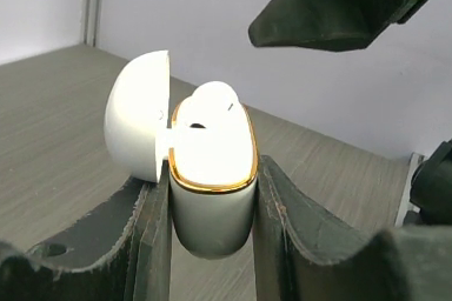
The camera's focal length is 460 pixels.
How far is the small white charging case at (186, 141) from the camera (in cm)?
12.3
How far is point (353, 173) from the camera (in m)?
0.712
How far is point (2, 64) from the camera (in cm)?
82.9
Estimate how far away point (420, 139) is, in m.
0.778
